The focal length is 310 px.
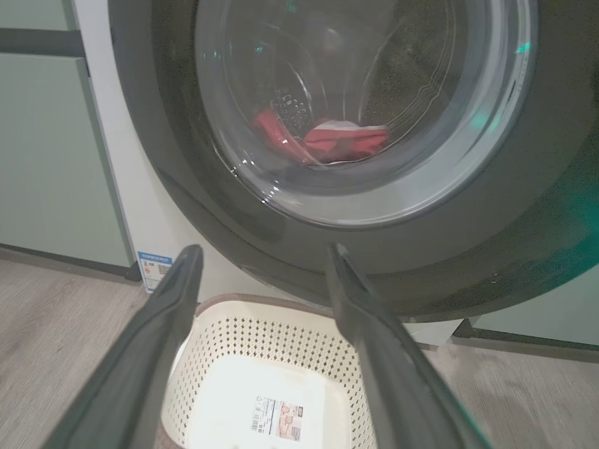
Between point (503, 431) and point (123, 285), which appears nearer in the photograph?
point (503, 431)

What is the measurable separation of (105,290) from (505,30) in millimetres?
827

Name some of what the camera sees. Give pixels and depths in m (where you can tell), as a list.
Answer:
- white washing machine [123, 174]: 0.466 m
- red clothes [336, 141]: 0.486 m
- black washing machine door [497, 237]
- blue label [154, 269]: 0.587 m

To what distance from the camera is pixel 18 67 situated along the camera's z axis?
397mm

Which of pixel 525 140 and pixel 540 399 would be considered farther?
pixel 540 399

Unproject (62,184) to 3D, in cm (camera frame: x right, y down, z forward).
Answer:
(-41.7, -7.2, 50.4)

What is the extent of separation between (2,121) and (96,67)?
22.9 cm

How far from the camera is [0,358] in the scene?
0.51 m

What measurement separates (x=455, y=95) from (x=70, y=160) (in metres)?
0.57

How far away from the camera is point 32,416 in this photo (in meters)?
0.44

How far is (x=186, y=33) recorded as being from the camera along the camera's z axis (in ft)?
1.10

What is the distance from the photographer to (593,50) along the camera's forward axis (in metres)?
0.28

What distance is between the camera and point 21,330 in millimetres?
561

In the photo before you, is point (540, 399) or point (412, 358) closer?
point (412, 358)

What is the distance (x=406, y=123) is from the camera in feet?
1.42

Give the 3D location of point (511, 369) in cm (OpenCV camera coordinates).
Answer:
(44.2, 30.3, 64.5)

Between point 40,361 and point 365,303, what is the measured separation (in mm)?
715

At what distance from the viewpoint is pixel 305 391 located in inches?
21.17
